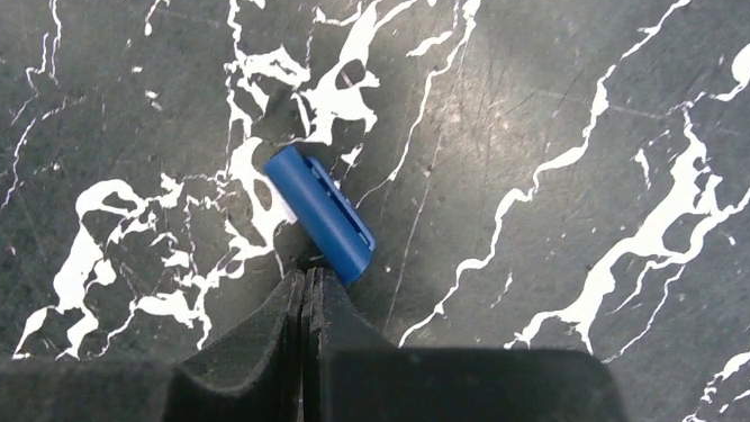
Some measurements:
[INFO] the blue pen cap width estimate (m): 0.014
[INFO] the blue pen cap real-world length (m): 0.040
